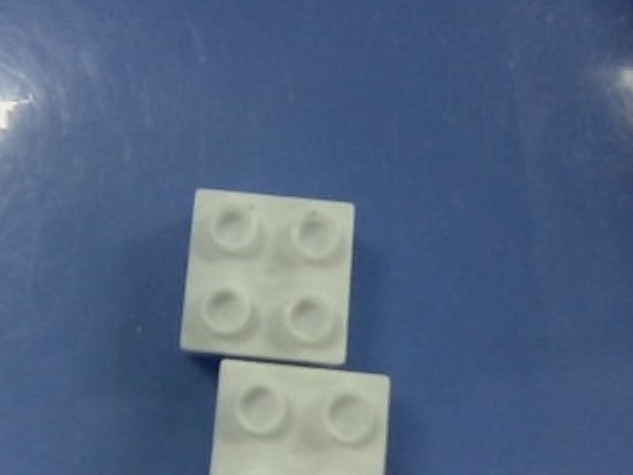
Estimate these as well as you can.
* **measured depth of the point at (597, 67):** 196 millimetres
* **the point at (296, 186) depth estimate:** 181 millimetres
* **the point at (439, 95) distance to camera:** 190 millimetres
